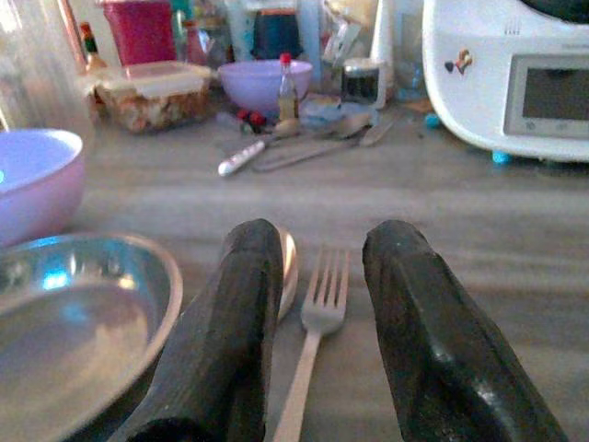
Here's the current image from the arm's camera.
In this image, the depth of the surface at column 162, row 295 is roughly 0.195 meters.
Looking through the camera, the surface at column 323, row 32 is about 0.599 meters away.
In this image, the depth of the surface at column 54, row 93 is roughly 0.400 meters.
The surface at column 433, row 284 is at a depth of 0.068 meters.
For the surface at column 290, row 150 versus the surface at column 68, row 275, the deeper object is the surface at column 290, row 150.
